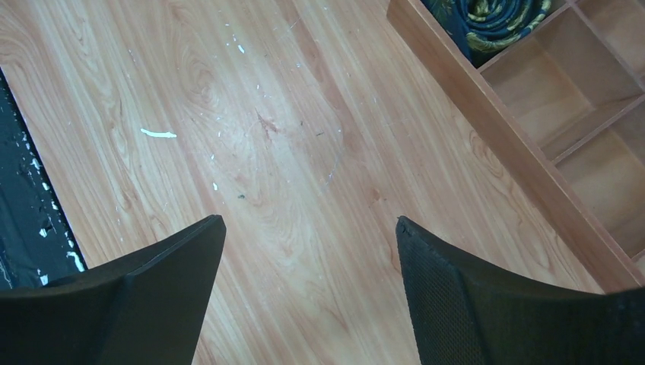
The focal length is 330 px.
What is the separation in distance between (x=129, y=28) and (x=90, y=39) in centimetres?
3.9

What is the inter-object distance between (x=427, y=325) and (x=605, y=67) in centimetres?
25.8

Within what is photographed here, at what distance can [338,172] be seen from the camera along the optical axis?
0.928 feet

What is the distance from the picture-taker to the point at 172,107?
293 mm

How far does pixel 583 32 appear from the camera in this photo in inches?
9.30

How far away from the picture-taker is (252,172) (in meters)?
0.29

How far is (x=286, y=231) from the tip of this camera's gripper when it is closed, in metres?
0.14

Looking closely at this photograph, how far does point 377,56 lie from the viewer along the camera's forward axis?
0.935 feet

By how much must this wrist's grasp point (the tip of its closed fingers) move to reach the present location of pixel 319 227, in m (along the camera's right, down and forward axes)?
(0.005, 0.021, 0.133)

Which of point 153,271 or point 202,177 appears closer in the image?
point 153,271

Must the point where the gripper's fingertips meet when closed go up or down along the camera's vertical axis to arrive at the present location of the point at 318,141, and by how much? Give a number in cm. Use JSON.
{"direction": "up", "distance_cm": 5.4}

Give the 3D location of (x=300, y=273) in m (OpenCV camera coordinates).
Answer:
(-0.017, 0.080, 0.281)

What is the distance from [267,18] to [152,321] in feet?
0.90

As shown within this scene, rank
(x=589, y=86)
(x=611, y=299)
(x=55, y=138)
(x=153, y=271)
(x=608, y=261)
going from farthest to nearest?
(x=55, y=138) → (x=589, y=86) → (x=608, y=261) → (x=153, y=271) → (x=611, y=299)

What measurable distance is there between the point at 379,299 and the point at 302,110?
6.90 inches

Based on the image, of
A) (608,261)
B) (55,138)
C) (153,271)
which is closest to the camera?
(153,271)

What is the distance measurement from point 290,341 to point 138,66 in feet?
0.92

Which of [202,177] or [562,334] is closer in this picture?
[562,334]

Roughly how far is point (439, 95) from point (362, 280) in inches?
6.77

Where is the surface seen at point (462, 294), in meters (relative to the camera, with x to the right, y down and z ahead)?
(0.035, 0.028, 0.079)

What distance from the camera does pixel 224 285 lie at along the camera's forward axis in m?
0.28

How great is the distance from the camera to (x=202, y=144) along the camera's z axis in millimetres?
290

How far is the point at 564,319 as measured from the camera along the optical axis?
0.153 ft

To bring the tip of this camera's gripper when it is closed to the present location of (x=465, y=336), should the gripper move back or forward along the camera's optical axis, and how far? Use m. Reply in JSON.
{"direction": "back", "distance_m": 0.072}

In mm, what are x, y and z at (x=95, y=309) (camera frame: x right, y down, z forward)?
(-46, 26, 66)

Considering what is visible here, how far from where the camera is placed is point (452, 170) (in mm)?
277

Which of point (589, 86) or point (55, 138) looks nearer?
point (589, 86)
